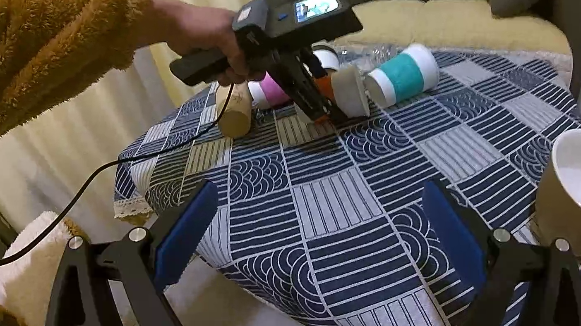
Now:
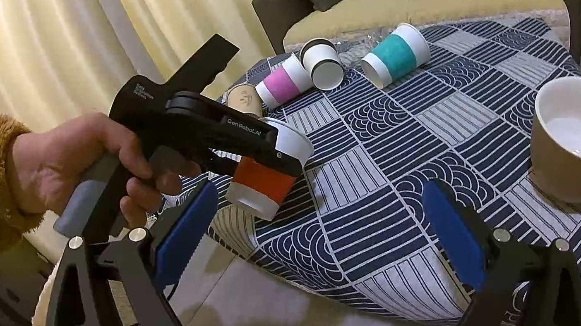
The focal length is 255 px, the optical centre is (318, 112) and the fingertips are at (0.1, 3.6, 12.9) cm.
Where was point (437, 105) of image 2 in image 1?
[441, 135]
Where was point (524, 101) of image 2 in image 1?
[529, 145]
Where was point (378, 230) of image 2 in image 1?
[368, 265]
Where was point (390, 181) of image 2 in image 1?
[386, 212]
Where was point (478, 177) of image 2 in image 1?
[480, 218]
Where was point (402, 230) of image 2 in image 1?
[395, 268]
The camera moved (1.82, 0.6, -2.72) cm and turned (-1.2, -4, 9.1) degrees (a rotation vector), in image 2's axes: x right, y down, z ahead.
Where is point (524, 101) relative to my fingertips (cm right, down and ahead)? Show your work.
Same point in image 1: (529, 145)
Lens distortion: too large to triangulate
Depth by eye ~ 22.4 cm
Right of the camera ~ 24.0 cm
Down from the camera ~ -1.2 cm
Offset = (right, down, depth) - fingertips = (24.0, -1.2, 22.4) - (0.1, 3.6, 12.9) = (23.9, -4.8, 9.5) cm
Between the fingers? no
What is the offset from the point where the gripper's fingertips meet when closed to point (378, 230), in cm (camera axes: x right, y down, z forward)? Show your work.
Same point in image 1: (368, 265)
Lens distortion: too large to triangulate
Depth by eye ~ 19.4 cm
Right of the camera ~ 5.0 cm
Down from the camera ~ 10.0 cm
Offset = (right, down, depth) - fingertips = (5.0, 10.0, 19.4) - (0.1, 3.6, 12.9) = (4.9, 6.4, 6.5) cm
Between the fingers? no
